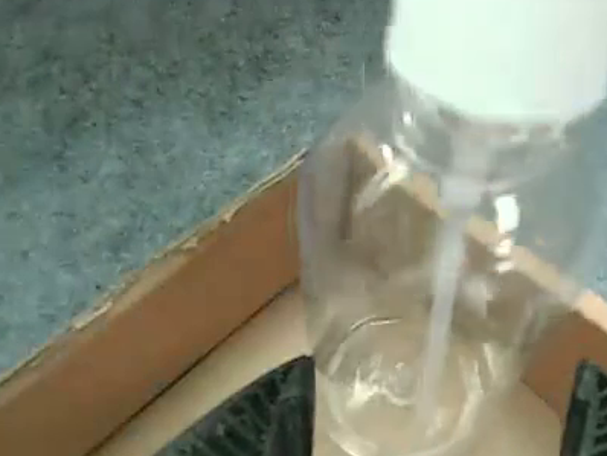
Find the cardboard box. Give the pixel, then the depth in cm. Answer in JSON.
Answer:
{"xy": [107, 368], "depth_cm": 14.3}

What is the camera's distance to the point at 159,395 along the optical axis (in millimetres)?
164

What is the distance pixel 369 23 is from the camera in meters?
0.219

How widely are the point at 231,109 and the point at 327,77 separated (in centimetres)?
3.0

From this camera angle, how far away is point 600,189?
0.185m

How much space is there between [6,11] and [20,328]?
10.8 cm

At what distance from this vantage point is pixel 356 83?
208 millimetres

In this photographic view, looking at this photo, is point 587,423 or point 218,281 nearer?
point 587,423

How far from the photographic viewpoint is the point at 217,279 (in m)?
0.151

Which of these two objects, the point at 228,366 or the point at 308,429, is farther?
the point at 228,366

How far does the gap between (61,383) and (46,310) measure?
0.047 meters

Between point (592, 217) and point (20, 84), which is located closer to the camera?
point (592, 217)

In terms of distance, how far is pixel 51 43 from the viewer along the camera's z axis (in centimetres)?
22.1

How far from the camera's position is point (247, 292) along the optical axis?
0.163 m

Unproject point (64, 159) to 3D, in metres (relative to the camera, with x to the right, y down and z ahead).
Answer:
(-0.065, -0.019, 0.200)

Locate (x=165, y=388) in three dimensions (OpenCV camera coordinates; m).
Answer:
(-0.032, 0.038, 0.165)

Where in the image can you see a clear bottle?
[441, 292]

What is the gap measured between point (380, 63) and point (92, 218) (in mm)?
95

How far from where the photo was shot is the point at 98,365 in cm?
14.0
